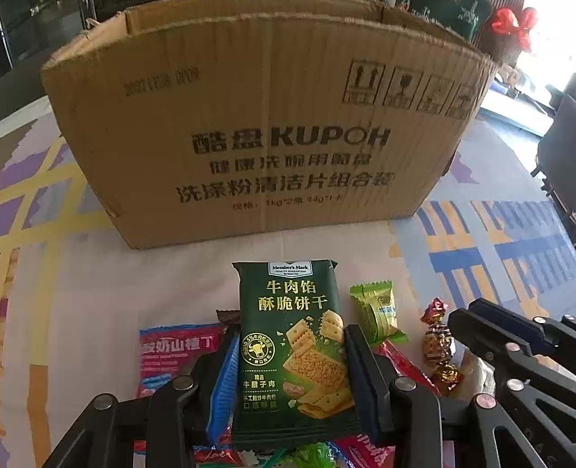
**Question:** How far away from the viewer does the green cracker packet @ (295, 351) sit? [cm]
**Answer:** 10.4 centimetres

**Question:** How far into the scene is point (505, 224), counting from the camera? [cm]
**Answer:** 23.7 centimetres

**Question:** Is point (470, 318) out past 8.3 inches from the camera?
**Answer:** no

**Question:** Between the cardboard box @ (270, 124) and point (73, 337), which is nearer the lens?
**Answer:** the cardboard box @ (270, 124)

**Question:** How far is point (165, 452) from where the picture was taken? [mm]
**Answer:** 45 millimetres

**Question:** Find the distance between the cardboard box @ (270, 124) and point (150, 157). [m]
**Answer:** 0.061 metres

